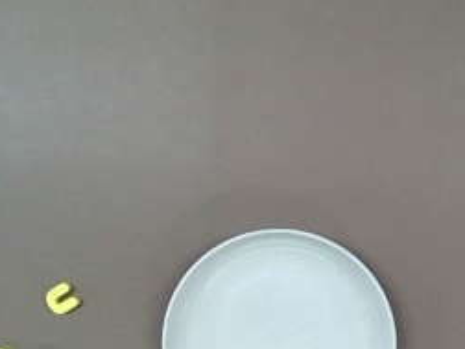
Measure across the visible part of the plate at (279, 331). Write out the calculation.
Physical size ≈ 19.8 cm
Opposite edges: (163, 344), (395, 344)
Apparent size = 395 − 163 = 232 px
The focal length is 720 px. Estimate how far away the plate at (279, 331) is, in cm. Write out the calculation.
Depth = focal length × physical size ÷ apparent size = 720 × 19.8 ÷ 232 = 61.4 cm
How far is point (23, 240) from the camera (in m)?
0.62
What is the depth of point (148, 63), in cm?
60.7
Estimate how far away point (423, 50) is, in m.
0.60
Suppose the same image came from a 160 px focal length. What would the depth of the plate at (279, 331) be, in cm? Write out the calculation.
Depth = focal length × physical size ÷ apparent size = 160 × 19.8 ÷ 232 = 13.7 cm
